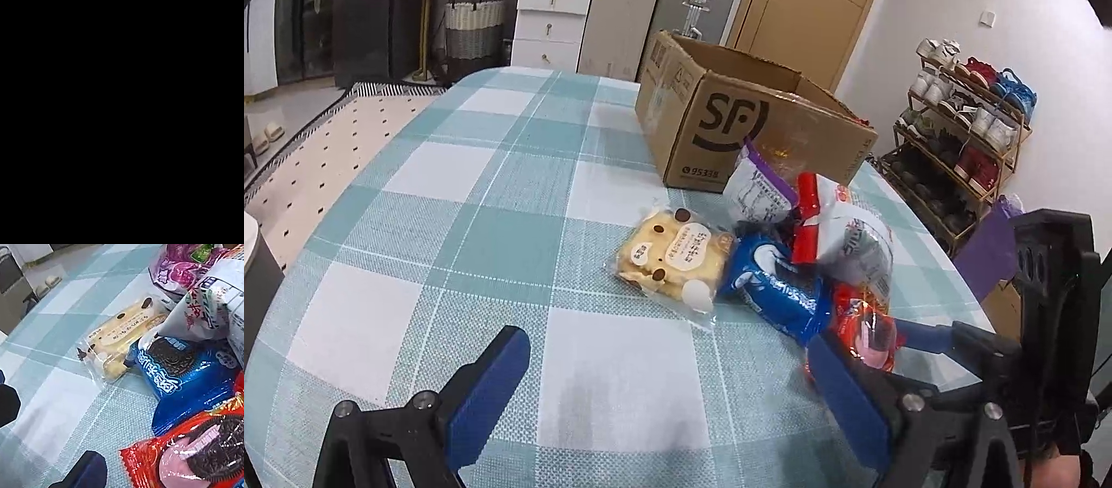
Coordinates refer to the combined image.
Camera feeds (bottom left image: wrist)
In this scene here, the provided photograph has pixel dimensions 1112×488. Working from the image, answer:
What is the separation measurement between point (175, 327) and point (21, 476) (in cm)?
16.3

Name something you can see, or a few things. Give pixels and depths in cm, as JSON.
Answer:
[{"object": "red cookie packet", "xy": [209, 467], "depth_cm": 9.8}]

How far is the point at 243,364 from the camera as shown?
10.3cm

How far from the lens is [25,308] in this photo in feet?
6.244

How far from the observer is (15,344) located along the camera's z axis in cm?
37.8

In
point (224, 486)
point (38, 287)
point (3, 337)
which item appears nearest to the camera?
point (224, 486)

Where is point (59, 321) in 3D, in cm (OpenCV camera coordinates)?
(-8.3, -5.6, 34.8)

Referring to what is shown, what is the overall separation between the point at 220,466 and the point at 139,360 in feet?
0.297

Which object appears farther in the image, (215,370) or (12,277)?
(12,277)

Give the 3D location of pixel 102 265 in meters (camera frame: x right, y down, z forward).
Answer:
(-0.039, -0.161, 0.427)

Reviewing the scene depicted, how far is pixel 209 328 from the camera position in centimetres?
11.7

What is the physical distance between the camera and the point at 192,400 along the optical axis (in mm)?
139

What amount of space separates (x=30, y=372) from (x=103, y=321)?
0.099 m

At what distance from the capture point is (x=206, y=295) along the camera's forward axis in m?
0.111

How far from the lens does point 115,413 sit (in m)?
0.186

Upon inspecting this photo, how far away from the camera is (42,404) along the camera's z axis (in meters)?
0.241

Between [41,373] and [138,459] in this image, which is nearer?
[138,459]

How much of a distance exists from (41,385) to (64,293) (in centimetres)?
19.6
